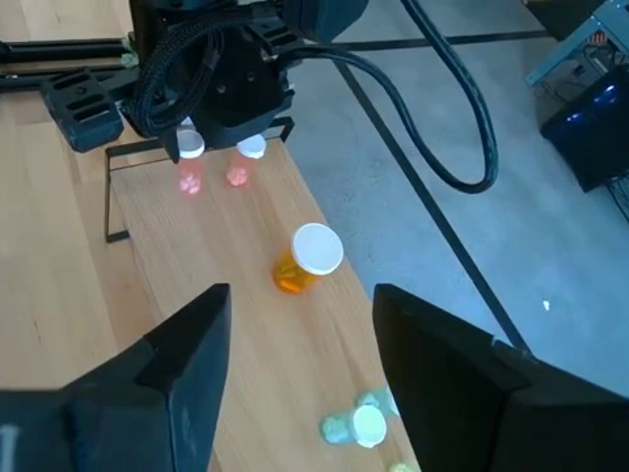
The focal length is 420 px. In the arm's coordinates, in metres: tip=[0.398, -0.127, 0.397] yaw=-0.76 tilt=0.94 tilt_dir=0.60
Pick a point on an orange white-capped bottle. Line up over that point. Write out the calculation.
Orange white-capped bottle: pixel (305, 257)
Where the gripper would land: (160, 445)
Error right in the picture ≈ 0.084 m
Error up in the picture ≈ 0.122 m
Picture right, in the arm's axes = (cos(yaw), sin(yaw)) = (cos(-0.76), sin(-0.76)) = (0.725, -0.689)
Picture up, in the arm's axes = (-sin(yaw), cos(yaw)) = (0.689, 0.725)
Move = error right × picture right + error up × picture up = 0.084 × (0.725, -0.689) + 0.122 × (0.689, 0.725) = (0.145, 0.031) m
Goal = tip + move = (0.398, -0.127) + (0.145, 0.031) = (0.543, -0.096) m
Distance to move = √(0.145² + 0.031²) = 0.148 m
Lined up already (within 0.02 m)? 0.148 ≥ 0.02, so no
